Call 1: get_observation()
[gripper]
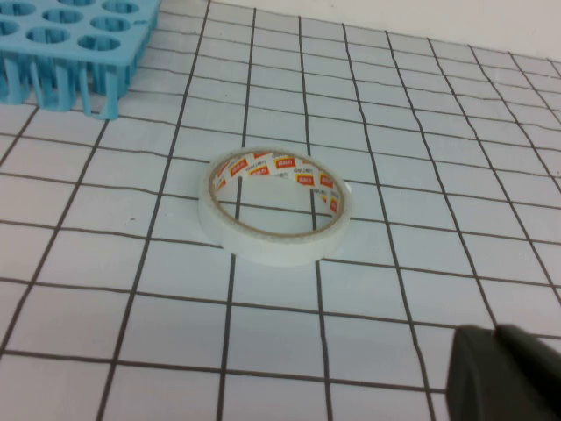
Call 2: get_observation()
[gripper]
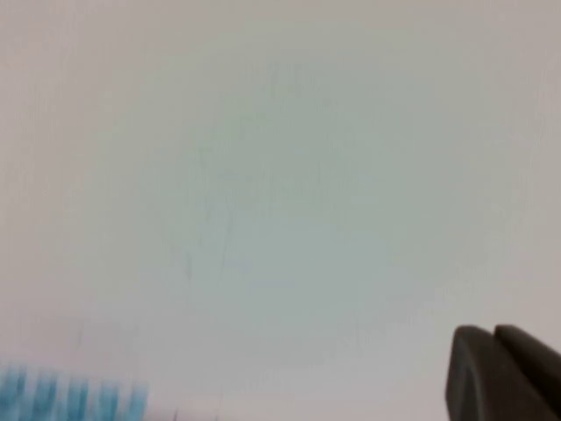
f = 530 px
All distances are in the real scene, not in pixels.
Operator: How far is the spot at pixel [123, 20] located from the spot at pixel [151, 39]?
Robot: That's roughly 0.030 m.
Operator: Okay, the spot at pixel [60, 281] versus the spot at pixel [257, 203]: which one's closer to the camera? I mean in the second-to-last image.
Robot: The spot at pixel [60, 281] sits closer.
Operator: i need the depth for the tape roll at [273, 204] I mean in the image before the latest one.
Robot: Maybe 0.333 m.
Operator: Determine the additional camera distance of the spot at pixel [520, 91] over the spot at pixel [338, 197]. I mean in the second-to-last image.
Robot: Roughly 0.216 m farther from the camera.
